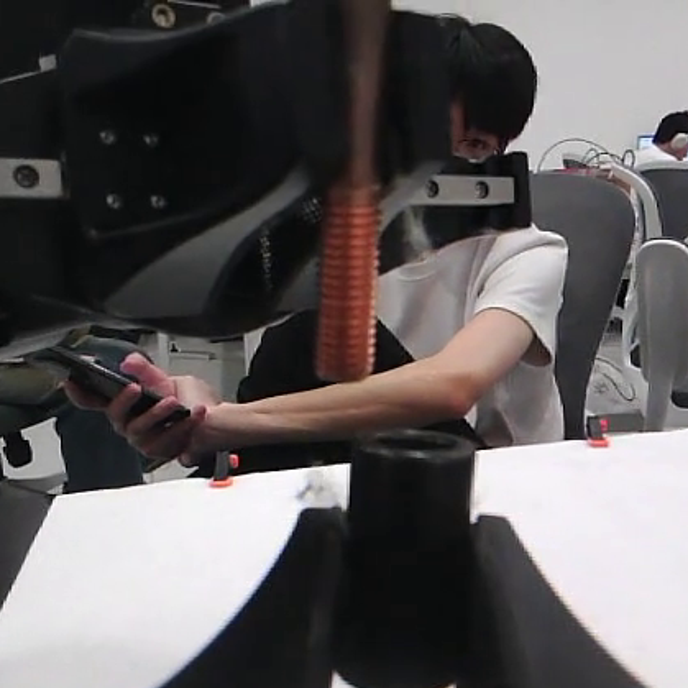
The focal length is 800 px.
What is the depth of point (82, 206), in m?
0.127
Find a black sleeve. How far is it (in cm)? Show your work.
Position in the image: (409, 493)
Edge pixels: (348, 558), (470, 568)
Apparent size = sqrt((470 - 348)^2 + (568 - 558)^2) = 122 px
Actual size: about 1.6 cm
Depth = focal length * actual size / apparent size = 800 * 1.6 / 122 = 10.5 cm
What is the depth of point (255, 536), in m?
0.573
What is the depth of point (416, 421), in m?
0.775
